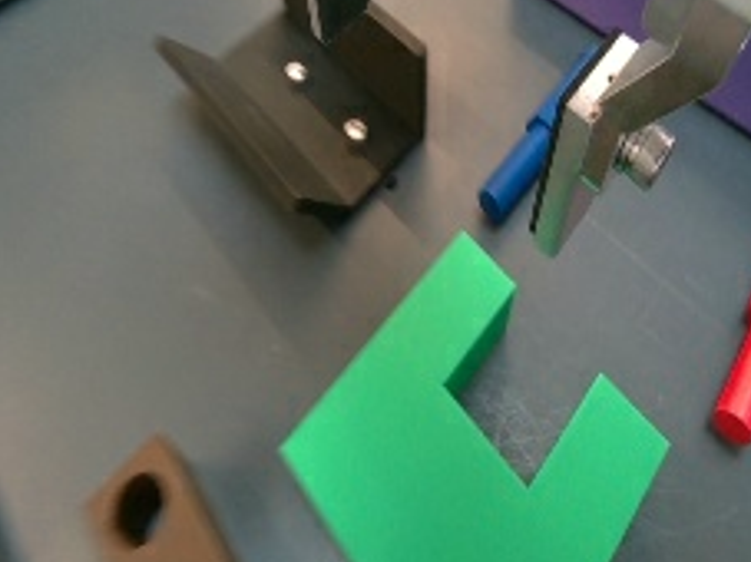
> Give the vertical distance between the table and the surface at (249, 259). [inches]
About 0 inches
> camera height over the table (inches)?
About 9 inches
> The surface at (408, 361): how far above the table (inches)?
About 1 inch
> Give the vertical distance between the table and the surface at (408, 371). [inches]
About 1 inch
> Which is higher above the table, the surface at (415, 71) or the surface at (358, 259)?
The surface at (415, 71)
